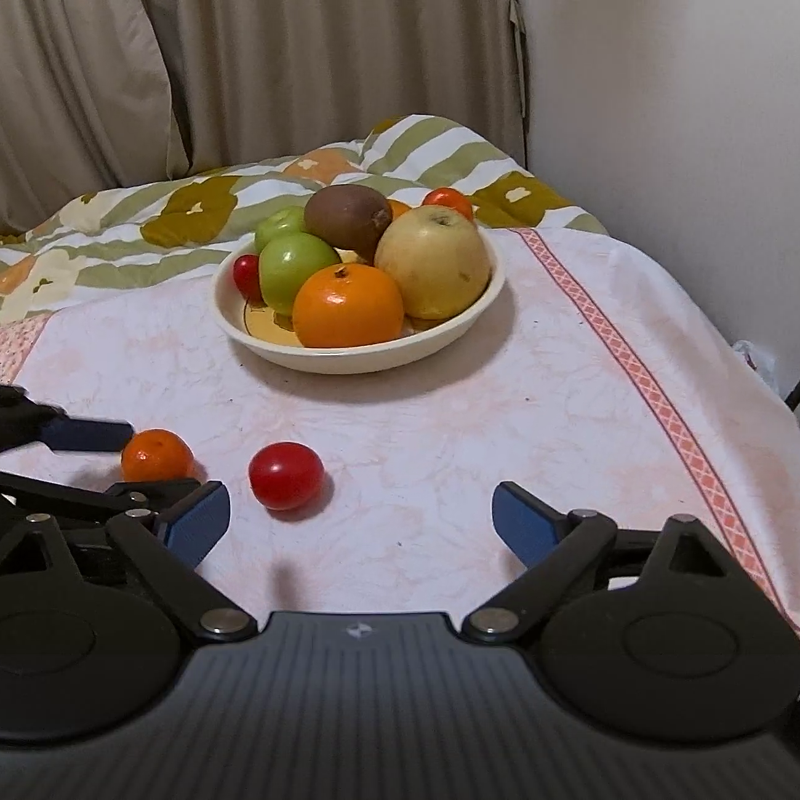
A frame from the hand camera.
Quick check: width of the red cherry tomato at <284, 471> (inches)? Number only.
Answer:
1.3
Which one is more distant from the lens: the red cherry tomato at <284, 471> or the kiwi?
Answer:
kiwi
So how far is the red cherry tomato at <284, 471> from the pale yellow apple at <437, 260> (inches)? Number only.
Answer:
5.6
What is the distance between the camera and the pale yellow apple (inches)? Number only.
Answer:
9.8
